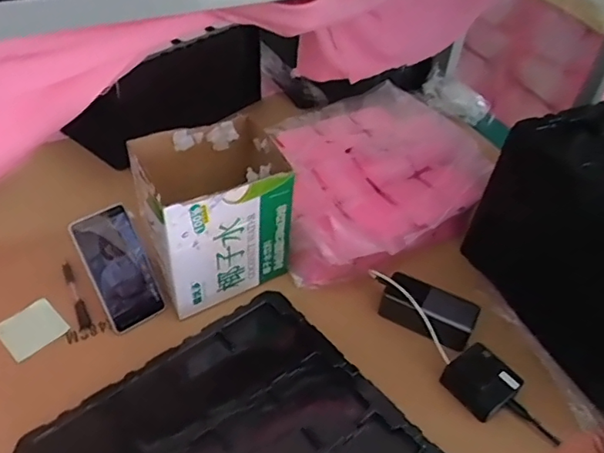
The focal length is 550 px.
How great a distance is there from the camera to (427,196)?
907 mm

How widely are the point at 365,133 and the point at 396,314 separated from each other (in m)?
0.390

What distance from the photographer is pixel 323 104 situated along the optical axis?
1.255 meters

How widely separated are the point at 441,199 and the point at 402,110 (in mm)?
246

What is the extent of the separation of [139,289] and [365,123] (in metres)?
0.541

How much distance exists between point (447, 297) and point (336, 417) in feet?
0.784

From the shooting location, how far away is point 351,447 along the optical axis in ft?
2.057

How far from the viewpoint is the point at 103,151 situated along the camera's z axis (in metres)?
1.034

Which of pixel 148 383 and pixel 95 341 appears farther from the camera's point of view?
pixel 95 341

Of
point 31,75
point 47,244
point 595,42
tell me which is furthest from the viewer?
point 595,42

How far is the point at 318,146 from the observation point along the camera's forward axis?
0.998m

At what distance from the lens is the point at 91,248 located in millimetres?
712

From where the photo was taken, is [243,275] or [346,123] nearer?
[243,275]

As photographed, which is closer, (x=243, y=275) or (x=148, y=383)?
(x=148, y=383)

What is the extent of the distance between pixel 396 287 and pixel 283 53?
2.360 ft

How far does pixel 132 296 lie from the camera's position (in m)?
0.759

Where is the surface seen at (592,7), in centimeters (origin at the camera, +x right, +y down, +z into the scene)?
(103.2, -78.0, 194.4)

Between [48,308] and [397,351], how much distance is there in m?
0.494

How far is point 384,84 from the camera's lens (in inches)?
43.38

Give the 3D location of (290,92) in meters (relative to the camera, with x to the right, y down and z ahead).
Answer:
(-0.026, -0.313, 1.280)

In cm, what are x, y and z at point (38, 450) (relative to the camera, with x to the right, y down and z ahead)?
(-28.5, 24.2, 59.1)

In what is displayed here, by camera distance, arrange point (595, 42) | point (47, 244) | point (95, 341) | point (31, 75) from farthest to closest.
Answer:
point (595, 42) → point (47, 244) → point (95, 341) → point (31, 75)

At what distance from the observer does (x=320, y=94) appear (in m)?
1.227
